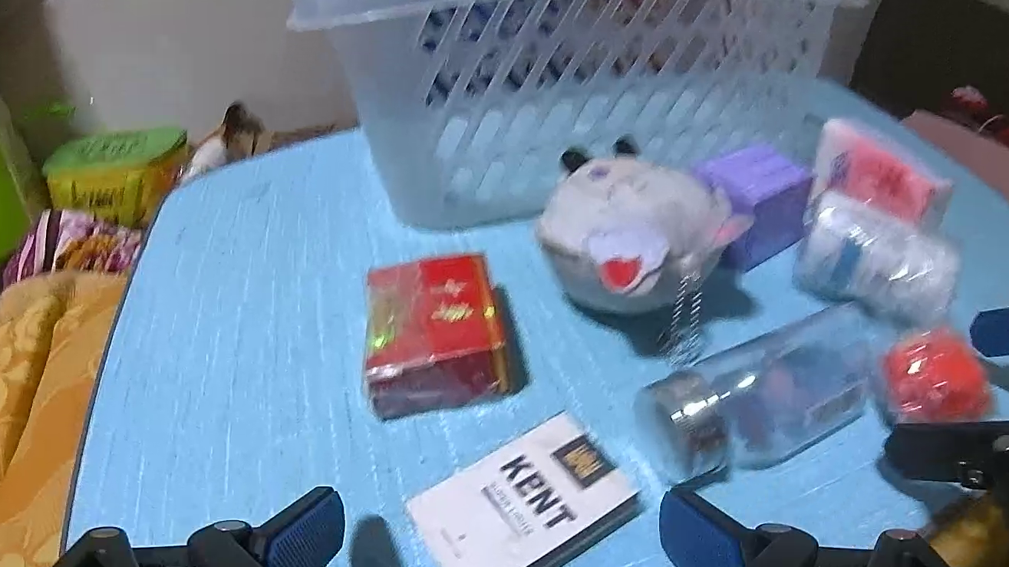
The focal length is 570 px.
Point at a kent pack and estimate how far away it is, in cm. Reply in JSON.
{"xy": [523, 513], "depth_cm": 15.2}
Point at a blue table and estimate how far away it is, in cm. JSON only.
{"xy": [232, 320], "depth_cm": 24.7}
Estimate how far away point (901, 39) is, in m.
0.880
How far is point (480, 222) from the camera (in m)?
0.276
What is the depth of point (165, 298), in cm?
26.7
